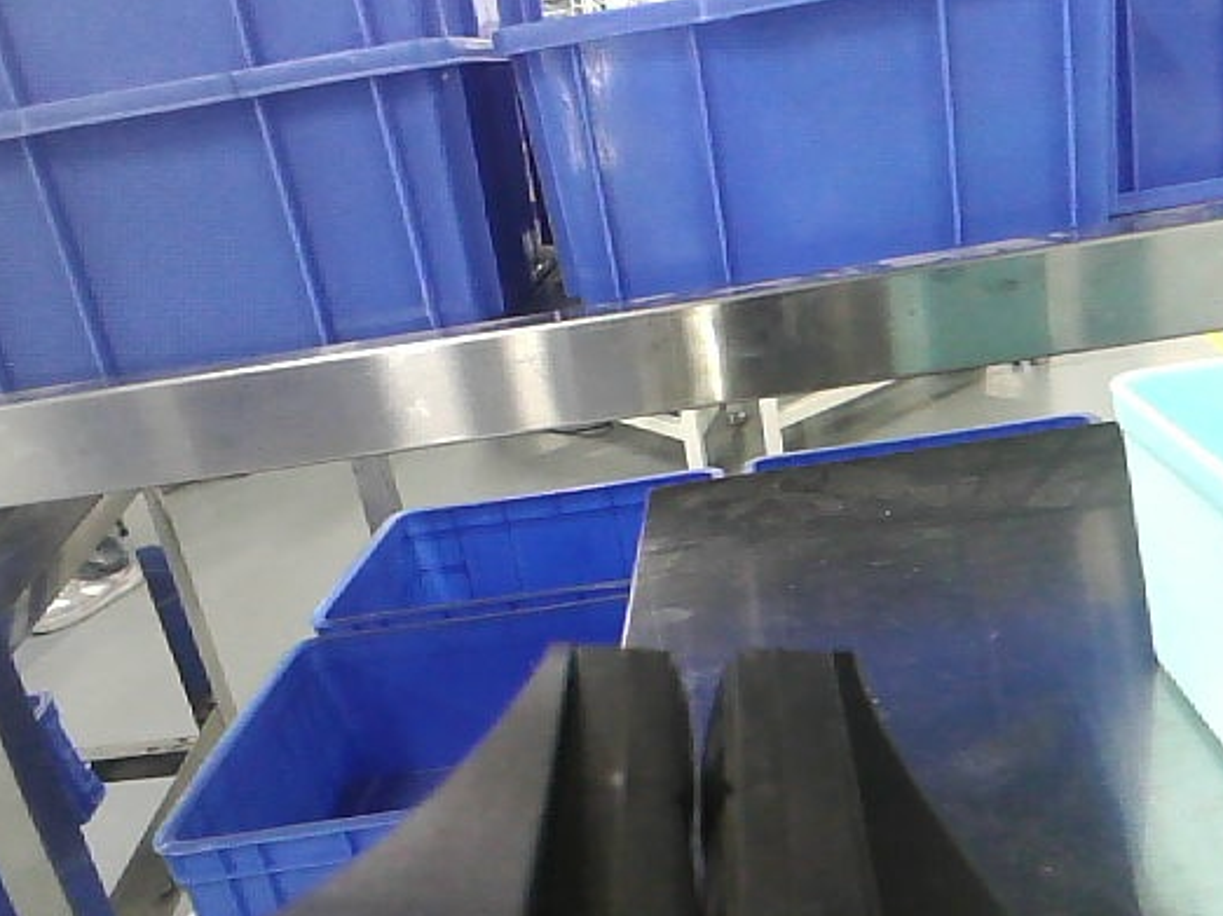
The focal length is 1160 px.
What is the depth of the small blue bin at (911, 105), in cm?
64.5
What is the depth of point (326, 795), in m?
1.044
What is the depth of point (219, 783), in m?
0.902
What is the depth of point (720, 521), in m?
0.594
